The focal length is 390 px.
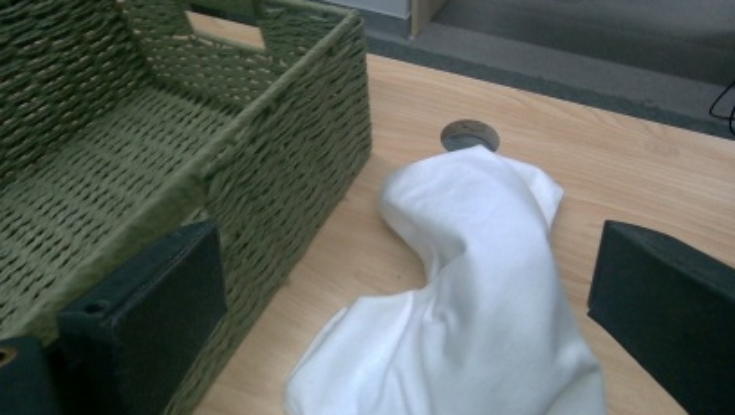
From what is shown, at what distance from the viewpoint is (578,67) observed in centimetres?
137.1

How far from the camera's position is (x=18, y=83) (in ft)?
1.007

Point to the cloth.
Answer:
(468,296)

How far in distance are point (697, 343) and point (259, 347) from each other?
0.218 meters

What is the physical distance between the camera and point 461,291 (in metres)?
0.176

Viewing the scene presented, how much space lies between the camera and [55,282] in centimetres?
26.8

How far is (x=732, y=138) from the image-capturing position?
112.2cm

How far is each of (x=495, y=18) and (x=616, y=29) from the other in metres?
0.459

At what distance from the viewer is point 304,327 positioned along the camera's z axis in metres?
0.243

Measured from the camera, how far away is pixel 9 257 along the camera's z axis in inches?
11.09

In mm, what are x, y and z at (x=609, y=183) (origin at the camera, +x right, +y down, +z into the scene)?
(186, -19, 298)

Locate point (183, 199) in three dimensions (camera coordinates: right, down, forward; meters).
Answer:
(-0.077, -0.003, 0.165)

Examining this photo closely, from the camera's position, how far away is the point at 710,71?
131.3cm

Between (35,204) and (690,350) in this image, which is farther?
(35,204)

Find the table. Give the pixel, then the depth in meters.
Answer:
[622, 181], 0.298 meters

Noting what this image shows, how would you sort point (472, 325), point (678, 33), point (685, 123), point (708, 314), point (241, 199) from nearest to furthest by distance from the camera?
point (708, 314) → point (472, 325) → point (241, 199) → point (685, 123) → point (678, 33)

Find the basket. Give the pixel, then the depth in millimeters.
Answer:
(288,161), 223 millimeters

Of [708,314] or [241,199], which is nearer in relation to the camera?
[708,314]

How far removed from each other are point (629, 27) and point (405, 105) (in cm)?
161.5

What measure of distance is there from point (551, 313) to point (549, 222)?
110mm
